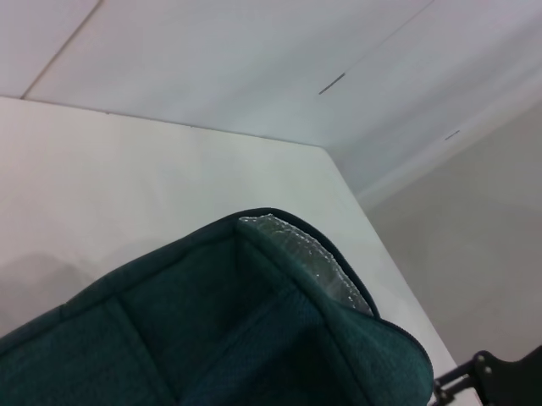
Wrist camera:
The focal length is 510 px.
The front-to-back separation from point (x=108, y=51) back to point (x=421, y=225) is 45.4 inches.
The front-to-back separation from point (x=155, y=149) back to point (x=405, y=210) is 41.7 inches.
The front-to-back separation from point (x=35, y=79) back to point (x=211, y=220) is 4.9 inches.
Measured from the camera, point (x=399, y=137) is 42.7 inches away.
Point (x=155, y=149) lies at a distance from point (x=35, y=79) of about 5.6 inches.
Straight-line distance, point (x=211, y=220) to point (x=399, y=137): 26.1 inches.
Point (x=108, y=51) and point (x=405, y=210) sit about 51.3 inches from each other.
